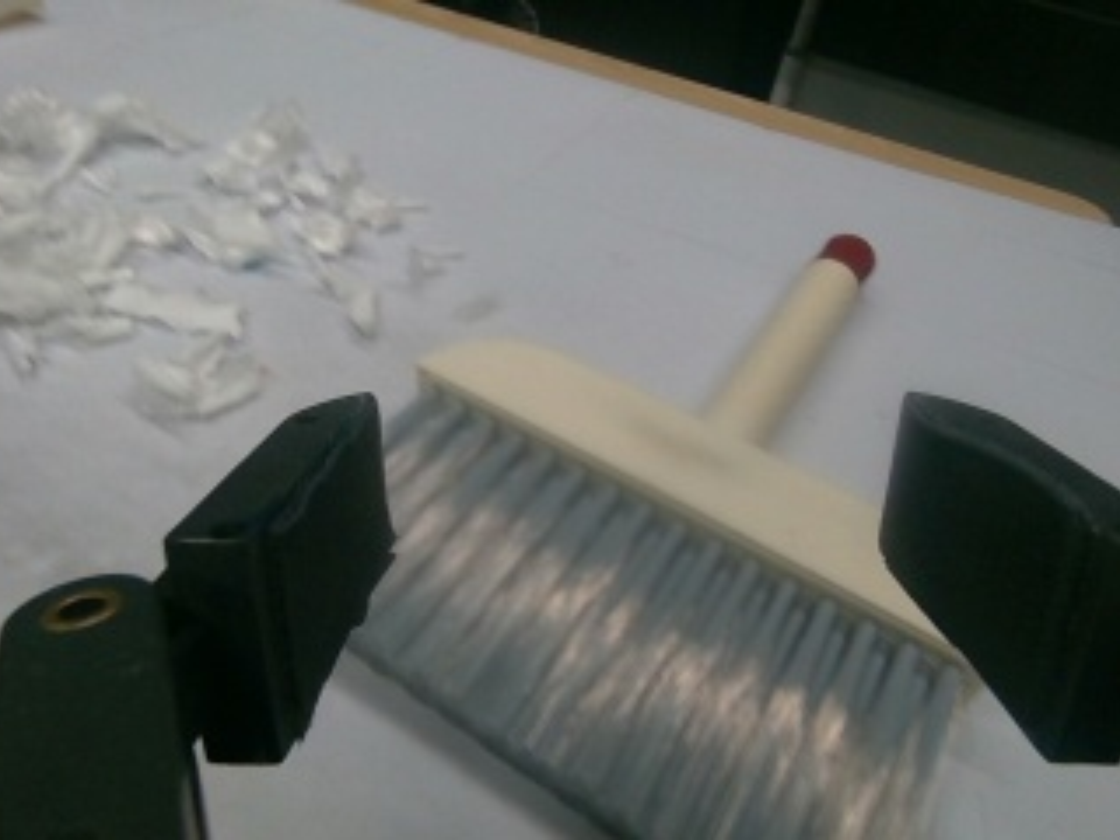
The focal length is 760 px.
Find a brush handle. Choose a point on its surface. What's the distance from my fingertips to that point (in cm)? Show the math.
Where the fingertips would meet: pixel (636, 464), depth ~ 11.2 cm
Brush handle: pixel (754, 397), depth ~ 24.3 cm
Forward = object depth - fingertip depth = 24.3 - 11.2 = 13.1 cm
Right of the fingertips ~ 4.8 cm
Down from the fingertips ~ -1.4 cm
Total distance = sqrt(forward**2 + right**2 + down**2) = sqrt(13.1**2 + 4.8**2 + (-1.4)**2) = 14.0 cm
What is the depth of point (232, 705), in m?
0.068
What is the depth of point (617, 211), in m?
0.331
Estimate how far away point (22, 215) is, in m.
0.274
